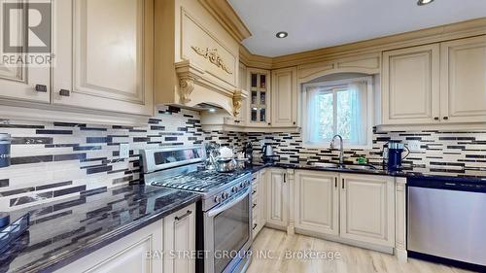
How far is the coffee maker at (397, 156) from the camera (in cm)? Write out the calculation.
Edge pixels: (397, 141), (396, 171)
Physical size ~ 33.8 cm
Size in the image = sqrt((397 - 396)**2 + (171 - 141)**2) = 30 px
Focal length ~ 210 px
Depth = focal length * physical size / size in the image = 210 * 33.8 / 30 = 236.6 cm
